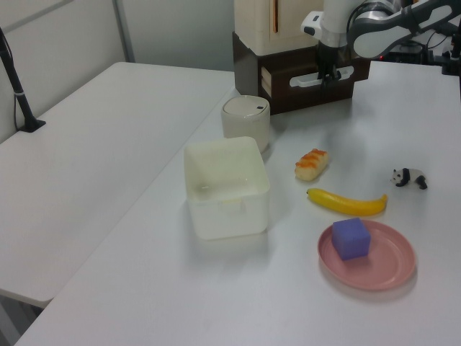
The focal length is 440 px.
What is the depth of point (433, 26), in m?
0.916
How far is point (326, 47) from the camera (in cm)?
114.2
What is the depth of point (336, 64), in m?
1.192
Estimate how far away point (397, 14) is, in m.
0.931
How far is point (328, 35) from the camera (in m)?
1.101
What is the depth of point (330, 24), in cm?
107.5
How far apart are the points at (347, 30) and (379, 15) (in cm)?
12.2
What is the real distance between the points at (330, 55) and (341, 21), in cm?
11.4
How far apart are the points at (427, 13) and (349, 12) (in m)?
0.190
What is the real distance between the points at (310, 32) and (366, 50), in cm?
19.9
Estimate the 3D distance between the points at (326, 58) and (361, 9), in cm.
18.0
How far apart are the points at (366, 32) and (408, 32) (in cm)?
8.7
